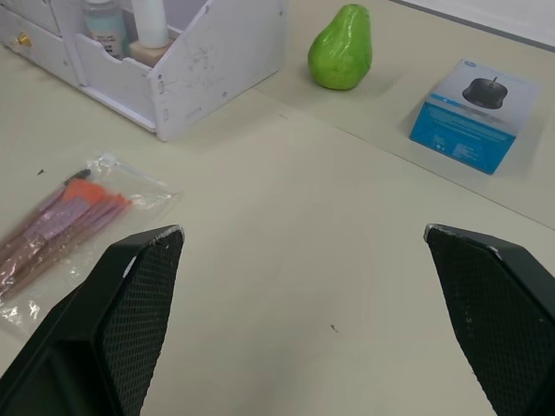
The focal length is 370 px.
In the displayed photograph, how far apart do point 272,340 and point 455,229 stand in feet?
0.499

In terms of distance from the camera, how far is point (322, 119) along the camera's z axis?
0.378 meters

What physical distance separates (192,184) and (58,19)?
0.186 metres

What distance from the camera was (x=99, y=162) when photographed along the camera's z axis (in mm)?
307

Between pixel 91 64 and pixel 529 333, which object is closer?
pixel 529 333

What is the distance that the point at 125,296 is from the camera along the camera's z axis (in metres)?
0.066

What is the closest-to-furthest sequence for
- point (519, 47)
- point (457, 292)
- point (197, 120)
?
point (457, 292)
point (197, 120)
point (519, 47)

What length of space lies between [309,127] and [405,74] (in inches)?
7.05

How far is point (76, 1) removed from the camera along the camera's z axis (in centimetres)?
31.0

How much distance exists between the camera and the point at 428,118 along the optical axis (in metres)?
0.339

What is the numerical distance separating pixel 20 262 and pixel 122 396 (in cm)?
22.2

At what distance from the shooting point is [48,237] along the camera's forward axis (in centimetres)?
24.9

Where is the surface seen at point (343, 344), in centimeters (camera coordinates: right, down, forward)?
(3.9, 8.2, 22.2)

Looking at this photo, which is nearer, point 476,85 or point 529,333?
point 529,333

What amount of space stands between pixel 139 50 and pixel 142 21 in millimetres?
23

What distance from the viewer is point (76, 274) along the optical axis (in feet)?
0.773

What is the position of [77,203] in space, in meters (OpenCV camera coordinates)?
(-0.148, -0.003, 0.269)

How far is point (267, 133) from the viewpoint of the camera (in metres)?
0.355

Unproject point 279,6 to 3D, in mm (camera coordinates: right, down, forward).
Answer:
(2, -204, 366)

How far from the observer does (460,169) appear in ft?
1.123

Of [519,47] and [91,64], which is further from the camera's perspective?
[519,47]

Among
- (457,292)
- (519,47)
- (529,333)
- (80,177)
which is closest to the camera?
(529,333)

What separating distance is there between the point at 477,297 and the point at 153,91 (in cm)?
27.6
